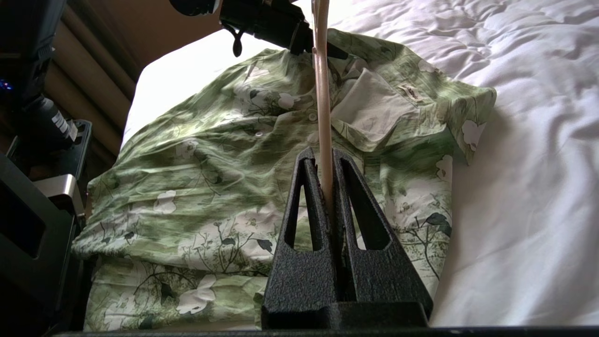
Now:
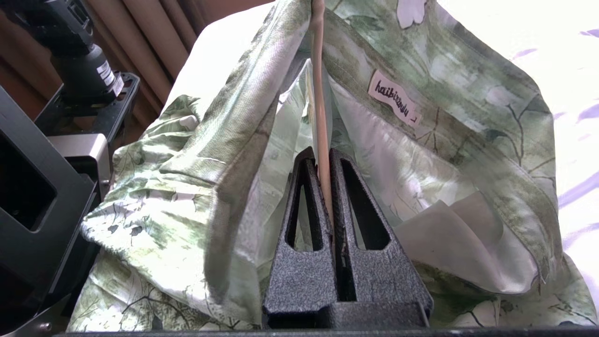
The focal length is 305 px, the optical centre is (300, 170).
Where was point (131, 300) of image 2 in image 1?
[139, 282]
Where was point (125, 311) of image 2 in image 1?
[136, 292]
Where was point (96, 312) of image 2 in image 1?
[110, 302]
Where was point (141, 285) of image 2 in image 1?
[145, 269]
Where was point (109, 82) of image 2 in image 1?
[65, 129]
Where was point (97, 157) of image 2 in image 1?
[70, 194]
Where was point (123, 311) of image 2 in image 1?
[135, 293]
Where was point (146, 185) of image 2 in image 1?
[128, 200]
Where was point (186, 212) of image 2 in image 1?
[168, 211]
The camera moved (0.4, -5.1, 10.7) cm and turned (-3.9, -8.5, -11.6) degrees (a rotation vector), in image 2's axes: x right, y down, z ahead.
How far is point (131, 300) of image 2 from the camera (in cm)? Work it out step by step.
Match in image 1: (139, 282)
Lens distortion: small
With the camera's turn undone = (139, 282) rotated by (3.9, 8.5, 11.6) degrees = (180, 225)
Parallax in y = 225 - 300 = -75 px
Pixels from centre = 225 - 170 = 55 px
Depth = (focal length * move down - pixels from centre * move ahead) / parallax = (305 * (-5.1) - 55 * 10.7) / (-75) = (-1555.5 - 588.5) / (-75) = -2144 / (-75) = 28.6 cm
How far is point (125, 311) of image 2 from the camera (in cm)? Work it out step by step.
Match in image 1: (136, 292)
Lens distortion: small
With the camera's turn undone = (136, 292) rotated by (3.9, 8.5, 11.6) degrees = (176, 234)
Parallax in y = 234 - 311 = -77 px
Pixels from centre = 234 - 170 = 64 px
Depth = (focal length * move down - pixels from centre * move ahead) / parallax = (305 * (-5.1) - 64 * 10.7) / (-77) = (-1555.5 - 684.8) / (-77) = -2240.3 / (-77) = 29.1 cm
